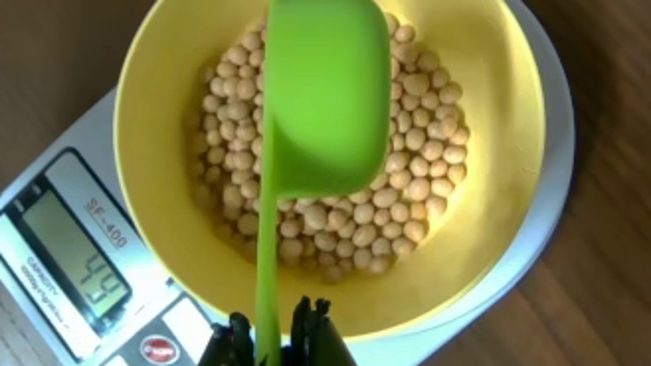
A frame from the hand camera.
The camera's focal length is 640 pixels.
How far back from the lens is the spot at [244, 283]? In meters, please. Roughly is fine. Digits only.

0.19

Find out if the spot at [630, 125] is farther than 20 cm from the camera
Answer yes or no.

yes

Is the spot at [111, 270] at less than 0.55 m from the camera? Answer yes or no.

yes

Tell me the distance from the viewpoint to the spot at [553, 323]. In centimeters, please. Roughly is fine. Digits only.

26

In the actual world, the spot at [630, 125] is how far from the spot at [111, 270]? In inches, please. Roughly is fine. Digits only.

8

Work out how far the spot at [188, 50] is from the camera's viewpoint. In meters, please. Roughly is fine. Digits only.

0.20

